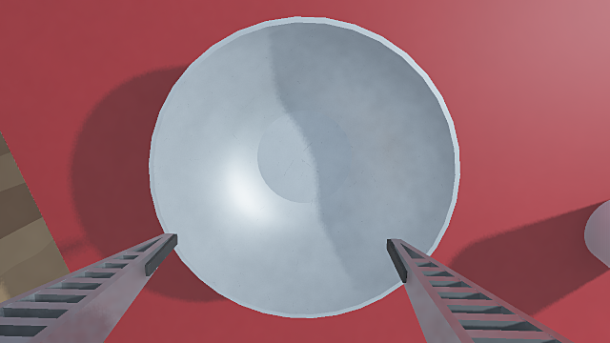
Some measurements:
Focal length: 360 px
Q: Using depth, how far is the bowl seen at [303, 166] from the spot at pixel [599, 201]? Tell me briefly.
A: Around 261mm, point to point.
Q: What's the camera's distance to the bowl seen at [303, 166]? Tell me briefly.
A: It's roughly 304mm from the lens.
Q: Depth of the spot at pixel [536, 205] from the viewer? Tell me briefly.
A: Estimated at 317mm.
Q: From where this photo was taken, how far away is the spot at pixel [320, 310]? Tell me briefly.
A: The spot at pixel [320, 310] sits about 253mm away.
